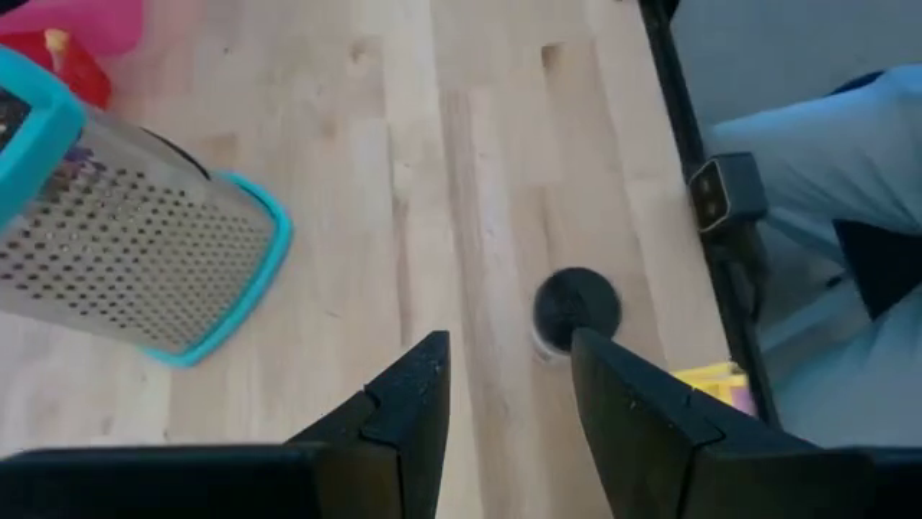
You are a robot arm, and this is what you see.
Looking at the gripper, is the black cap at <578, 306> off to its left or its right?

Right

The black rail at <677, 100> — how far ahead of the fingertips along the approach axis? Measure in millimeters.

309 mm

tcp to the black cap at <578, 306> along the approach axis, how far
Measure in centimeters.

11.9 cm

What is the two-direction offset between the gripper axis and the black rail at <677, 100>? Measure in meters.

Right by 0.164 m, up by 0.052 m

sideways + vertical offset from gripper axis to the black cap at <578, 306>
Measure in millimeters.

Right by 47 mm, down by 45 mm

